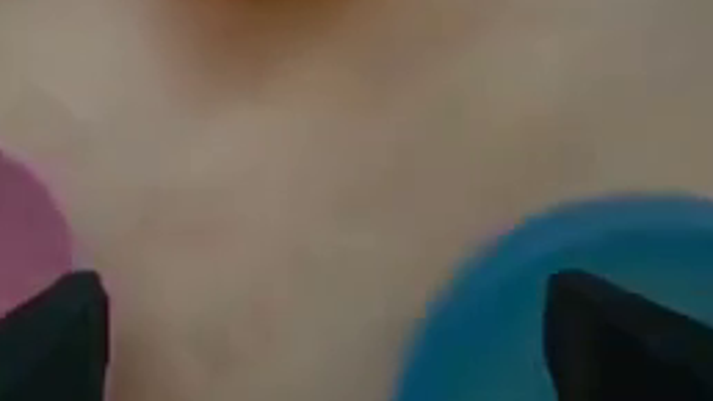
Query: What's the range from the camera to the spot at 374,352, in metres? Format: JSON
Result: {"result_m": 0.34}
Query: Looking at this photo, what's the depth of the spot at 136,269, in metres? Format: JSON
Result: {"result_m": 0.36}
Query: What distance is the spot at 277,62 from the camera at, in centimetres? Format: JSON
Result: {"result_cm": 40}
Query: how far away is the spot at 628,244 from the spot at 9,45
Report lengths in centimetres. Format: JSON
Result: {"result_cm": 30}
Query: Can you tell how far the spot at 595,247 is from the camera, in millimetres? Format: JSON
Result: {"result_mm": 273}
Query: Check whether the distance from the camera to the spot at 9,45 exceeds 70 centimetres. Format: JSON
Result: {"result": false}
